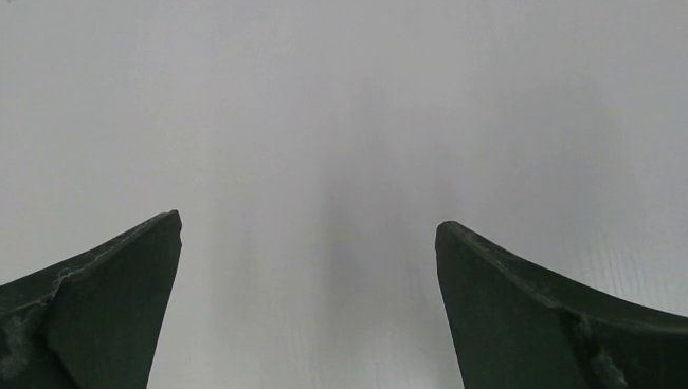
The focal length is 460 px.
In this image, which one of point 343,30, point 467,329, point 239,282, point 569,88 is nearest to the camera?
point 467,329

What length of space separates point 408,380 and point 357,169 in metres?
0.124

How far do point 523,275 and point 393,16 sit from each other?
24.9 centimetres

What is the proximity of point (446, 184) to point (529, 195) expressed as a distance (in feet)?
0.147

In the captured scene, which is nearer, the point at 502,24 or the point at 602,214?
the point at 602,214

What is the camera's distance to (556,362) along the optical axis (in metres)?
0.080

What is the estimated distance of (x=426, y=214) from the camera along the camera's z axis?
0.884 ft

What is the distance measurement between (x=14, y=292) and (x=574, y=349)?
0.317 feet

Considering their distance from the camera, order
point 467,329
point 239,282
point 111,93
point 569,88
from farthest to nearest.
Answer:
point 111,93 > point 239,282 > point 569,88 > point 467,329

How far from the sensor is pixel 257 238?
11.60 inches

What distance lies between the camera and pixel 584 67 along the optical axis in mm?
265

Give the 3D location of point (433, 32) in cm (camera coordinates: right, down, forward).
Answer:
(5.7, -10.5, 29.6)

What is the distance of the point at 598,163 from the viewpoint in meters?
0.252

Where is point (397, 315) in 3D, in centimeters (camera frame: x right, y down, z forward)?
(2.9, 6.8, 26.1)

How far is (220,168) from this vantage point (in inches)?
12.37

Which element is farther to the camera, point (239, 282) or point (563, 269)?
point (239, 282)

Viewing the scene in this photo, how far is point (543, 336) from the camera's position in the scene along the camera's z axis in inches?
3.29

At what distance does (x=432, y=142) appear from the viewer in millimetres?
278

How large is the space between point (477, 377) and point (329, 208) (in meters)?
0.179

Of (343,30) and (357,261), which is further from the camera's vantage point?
(343,30)

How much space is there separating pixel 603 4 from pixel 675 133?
8.6 cm

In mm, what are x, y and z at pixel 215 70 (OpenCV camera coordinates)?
(-97, -94, 336)

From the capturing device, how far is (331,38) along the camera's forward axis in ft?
1.035
